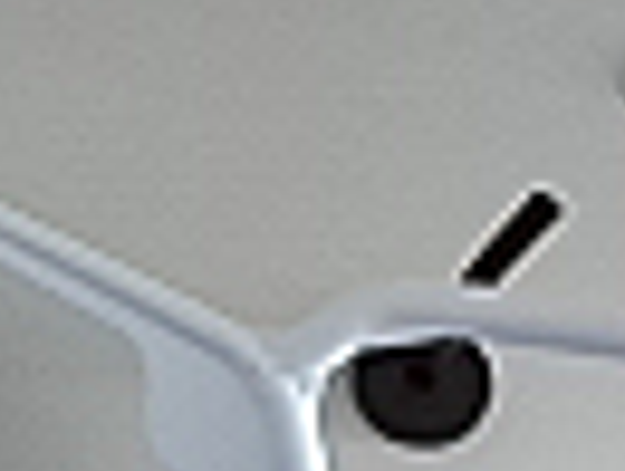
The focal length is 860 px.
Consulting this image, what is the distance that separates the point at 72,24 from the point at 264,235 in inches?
4.61

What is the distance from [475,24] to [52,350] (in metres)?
0.197

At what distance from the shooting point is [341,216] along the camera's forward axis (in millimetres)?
308

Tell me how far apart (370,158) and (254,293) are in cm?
6.5

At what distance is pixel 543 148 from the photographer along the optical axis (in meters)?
0.323

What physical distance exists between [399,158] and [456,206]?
0.085 ft

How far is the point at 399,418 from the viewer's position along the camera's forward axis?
278 mm

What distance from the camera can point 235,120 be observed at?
0.320 metres

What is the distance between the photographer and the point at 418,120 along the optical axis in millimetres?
324

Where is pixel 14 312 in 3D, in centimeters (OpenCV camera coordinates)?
(-10.5, 2.8, 29.3)

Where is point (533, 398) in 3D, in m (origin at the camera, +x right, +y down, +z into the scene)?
(0.066, 0.051, 0.287)

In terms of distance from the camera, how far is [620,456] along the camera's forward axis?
28.2 centimetres

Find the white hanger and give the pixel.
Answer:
(245, 370)

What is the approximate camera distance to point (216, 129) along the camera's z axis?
318mm

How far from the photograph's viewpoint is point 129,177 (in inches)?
12.16
